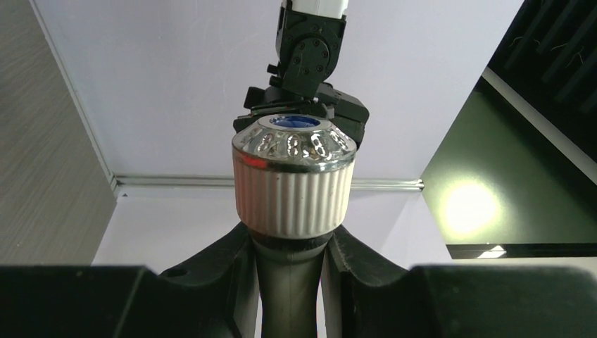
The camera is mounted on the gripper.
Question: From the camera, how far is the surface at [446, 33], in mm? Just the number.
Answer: 671

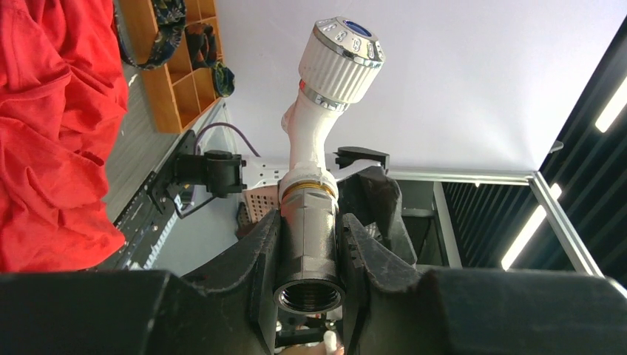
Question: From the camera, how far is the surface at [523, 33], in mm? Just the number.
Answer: 705

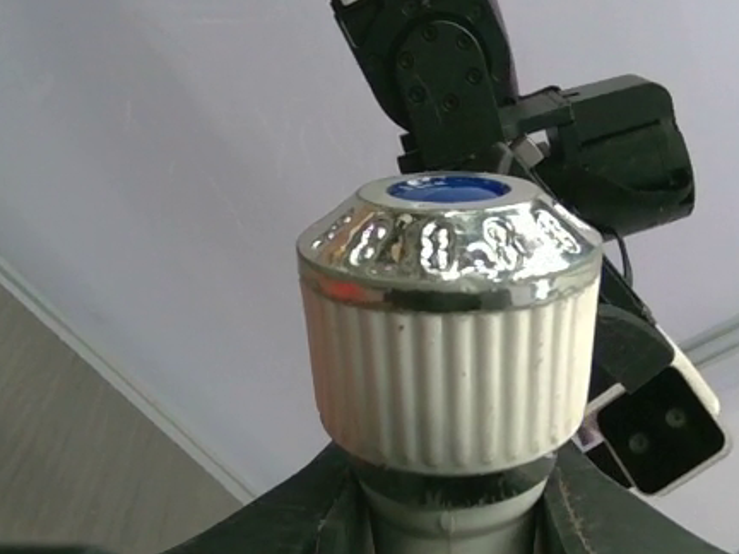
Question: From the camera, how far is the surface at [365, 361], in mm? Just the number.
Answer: 91

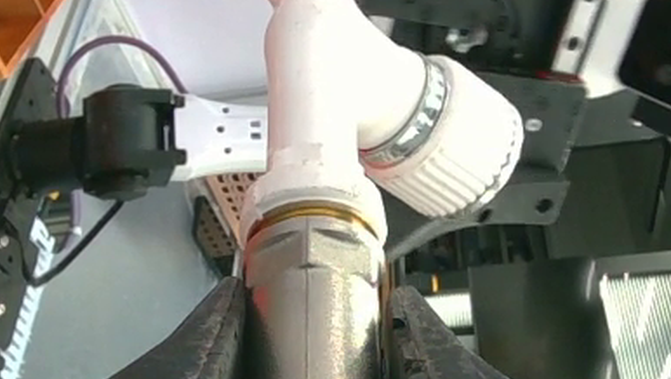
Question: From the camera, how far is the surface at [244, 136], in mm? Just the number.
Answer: 623

